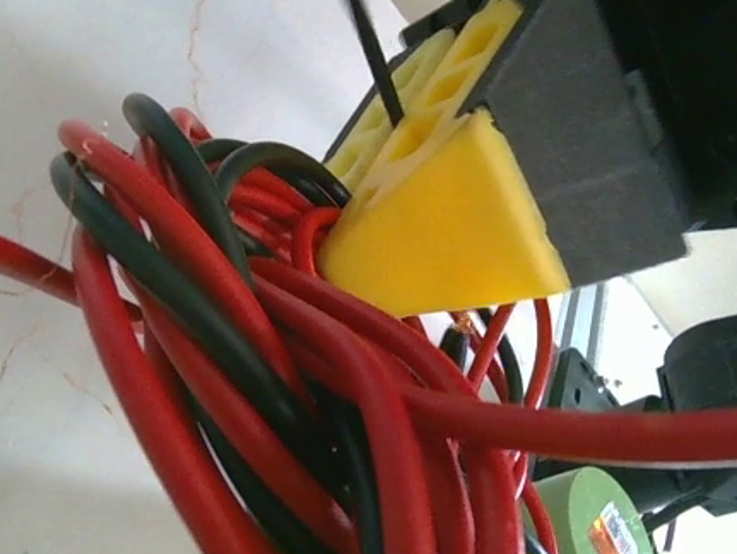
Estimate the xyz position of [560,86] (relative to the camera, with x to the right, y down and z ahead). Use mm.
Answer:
(32, -32, 114)

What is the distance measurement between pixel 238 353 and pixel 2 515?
16.3 centimetres

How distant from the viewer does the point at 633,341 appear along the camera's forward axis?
61.2 centimetres

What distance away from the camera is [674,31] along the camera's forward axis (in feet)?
0.431

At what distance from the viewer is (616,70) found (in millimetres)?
120

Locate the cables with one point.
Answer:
[330,416]

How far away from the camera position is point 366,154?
13.6 centimetres

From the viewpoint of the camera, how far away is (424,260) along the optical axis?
0.374 ft

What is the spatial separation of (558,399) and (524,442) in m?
0.406

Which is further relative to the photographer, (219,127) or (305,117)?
(305,117)

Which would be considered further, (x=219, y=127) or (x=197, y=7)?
(x=197, y=7)

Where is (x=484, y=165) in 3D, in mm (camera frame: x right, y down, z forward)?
(18, -17, 107)

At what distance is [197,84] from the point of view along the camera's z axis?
0.334 meters

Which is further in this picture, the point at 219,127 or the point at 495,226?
the point at 219,127

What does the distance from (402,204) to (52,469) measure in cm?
15.2

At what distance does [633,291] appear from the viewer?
0.677 metres

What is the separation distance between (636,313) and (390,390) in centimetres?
64.5

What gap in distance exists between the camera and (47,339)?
218 mm
